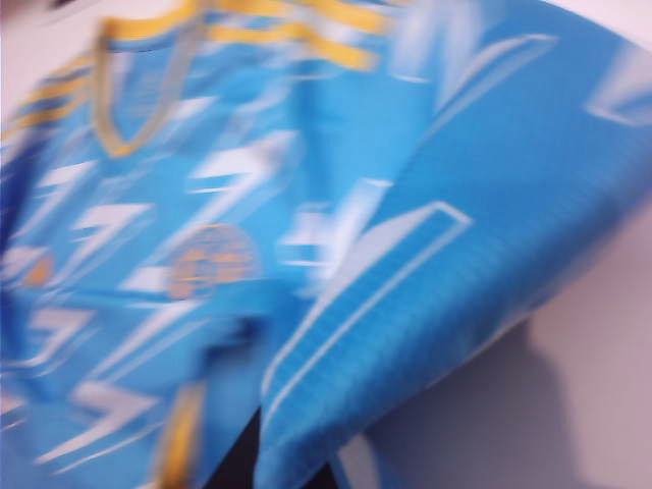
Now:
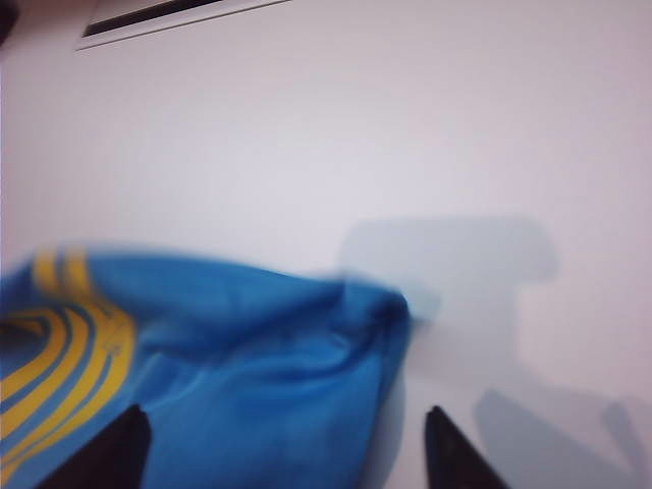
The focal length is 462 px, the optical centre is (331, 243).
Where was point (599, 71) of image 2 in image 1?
out of view
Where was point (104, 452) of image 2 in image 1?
on the gripper
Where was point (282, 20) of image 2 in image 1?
out of view
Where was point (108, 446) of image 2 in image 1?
on the gripper
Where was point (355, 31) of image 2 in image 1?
out of view
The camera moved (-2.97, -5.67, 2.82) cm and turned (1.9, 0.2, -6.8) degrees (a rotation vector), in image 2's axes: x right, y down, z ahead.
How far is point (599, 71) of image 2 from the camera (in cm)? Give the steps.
In image 1: out of view, so can't triangulate
Depth by eye ≈ 19.5 cm
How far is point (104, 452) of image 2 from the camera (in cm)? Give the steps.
In image 1: it moves with the camera, so can't triangulate
Depth by eye ≈ 8.0 cm
